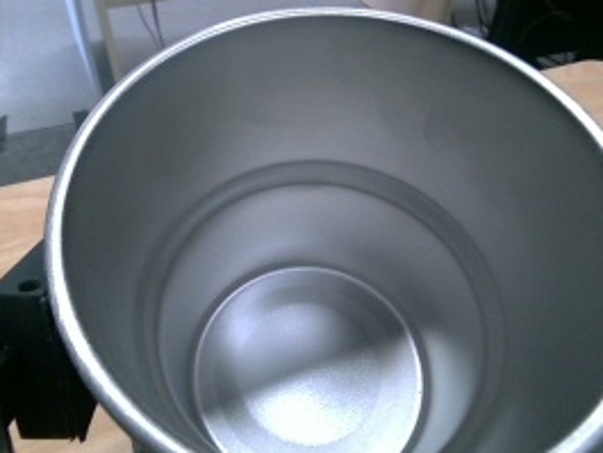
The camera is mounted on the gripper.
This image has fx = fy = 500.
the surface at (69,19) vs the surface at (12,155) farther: The surface at (69,19)
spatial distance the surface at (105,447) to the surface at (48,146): 4.6 ft
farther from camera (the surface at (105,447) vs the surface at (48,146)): The surface at (48,146)
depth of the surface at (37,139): 4.8 ft
